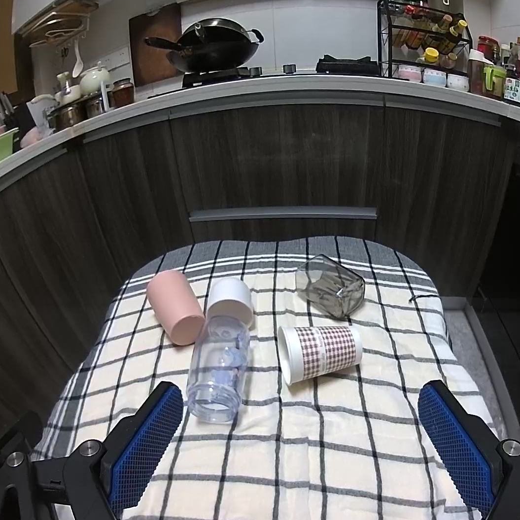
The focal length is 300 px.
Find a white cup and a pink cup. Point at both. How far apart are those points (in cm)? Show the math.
White cup: pixel (228, 297), depth ≈ 40.3 cm
Pink cup: pixel (173, 301), depth ≈ 40.8 cm
Gap in the image plane ≈ 8.4 cm
Depth gap = 40.8 - 40.3 = 0.5 cm
Distance = sqrt(gap in the image plane^2 + depth gap^2) = sqrt(8.4^2 + 0.5^2) = 8.4 cm
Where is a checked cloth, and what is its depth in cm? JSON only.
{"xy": [327, 493], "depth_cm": 26.2}
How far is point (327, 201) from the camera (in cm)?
86.0
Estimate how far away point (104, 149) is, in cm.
74.0
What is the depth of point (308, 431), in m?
0.32
